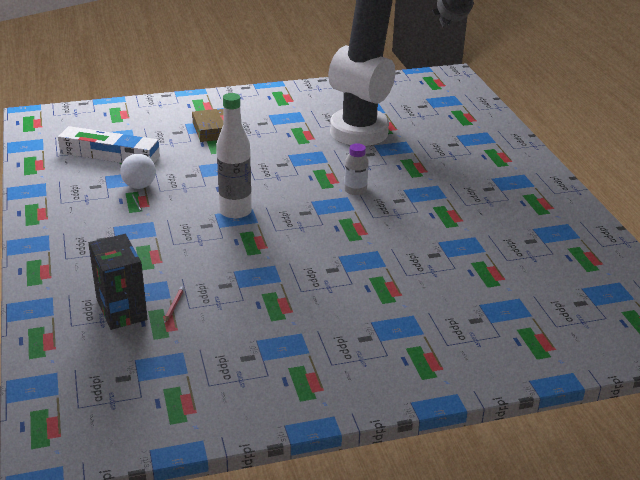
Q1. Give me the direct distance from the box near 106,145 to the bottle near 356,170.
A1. 1.7 ft

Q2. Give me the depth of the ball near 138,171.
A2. 5.8 ft

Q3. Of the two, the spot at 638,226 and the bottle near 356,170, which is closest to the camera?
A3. the bottle near 356,170

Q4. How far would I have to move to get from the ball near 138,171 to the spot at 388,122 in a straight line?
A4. 1.8 ft

